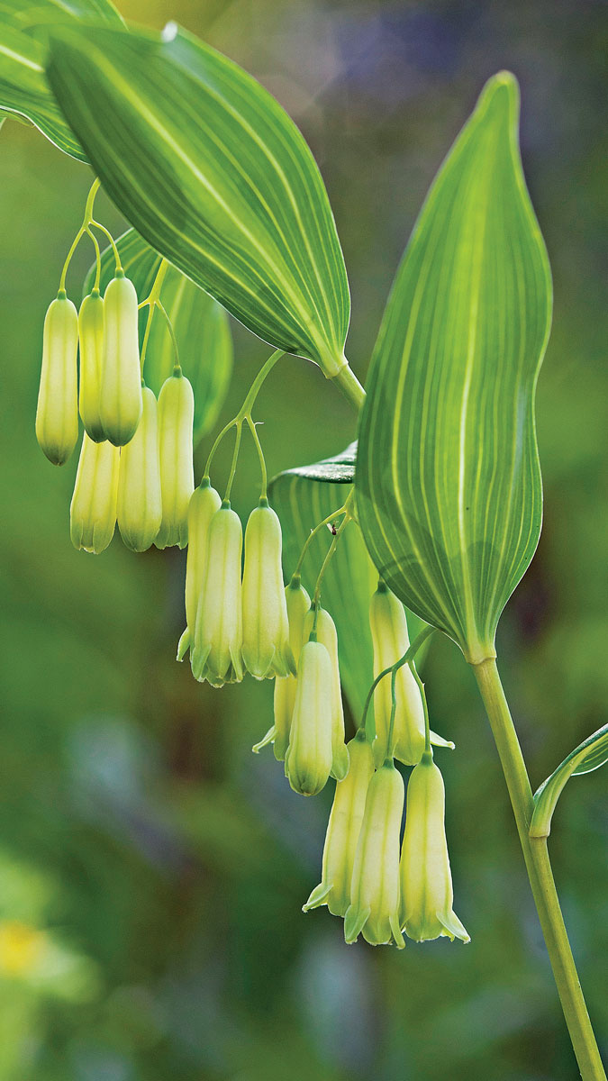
depth reading for the green leaf at (x=460, y=388) (centimeters): 13.8
farther target (point (x=442, y=213), the bell-shaped flower at (x=426, y=859)): bell-shaped flower at (x=426, y=859)
point (x=434, y=406)-point (x=153, y=478) closer to camera: point (x=434, y=406)
Euclidean the bell-shaped flower at (x=426, y=859)–the green leaf at (x=460, y=388) (centimeters): 6.5
point (x=462, y=315) depth from viewpoint (centimeters): 13.3
